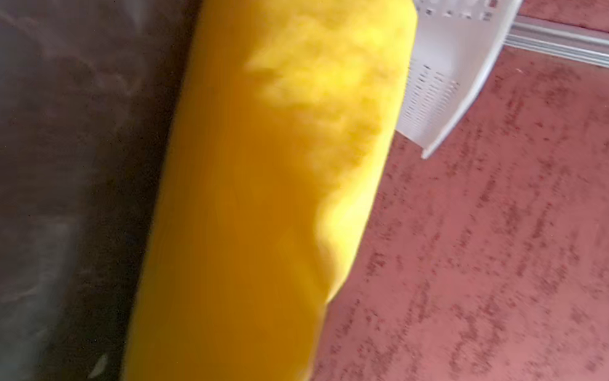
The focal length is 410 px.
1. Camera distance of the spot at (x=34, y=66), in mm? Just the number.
66
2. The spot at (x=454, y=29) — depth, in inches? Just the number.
15.7
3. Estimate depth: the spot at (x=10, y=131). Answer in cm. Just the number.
6.5
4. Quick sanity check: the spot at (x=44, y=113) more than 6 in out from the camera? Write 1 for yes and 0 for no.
0
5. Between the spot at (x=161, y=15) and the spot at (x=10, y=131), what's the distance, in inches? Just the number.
2.0
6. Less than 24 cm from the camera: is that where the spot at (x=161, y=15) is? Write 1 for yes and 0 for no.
1
